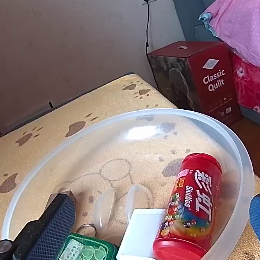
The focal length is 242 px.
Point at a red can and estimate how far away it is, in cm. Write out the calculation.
Position in the image: (194, 206)
Opposite edges: (168, 202), (215, 218)
Size in pixels = √((215 - 168)² + (218 - 202)²) = 50 px
Actual size ≈ 3.2 cm
Distance = focal length · actual size / size in pixels = 242 · 3.2 / 50 = 15.5 cm
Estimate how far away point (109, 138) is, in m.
0.293
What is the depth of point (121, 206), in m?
0.205
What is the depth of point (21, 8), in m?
1.228
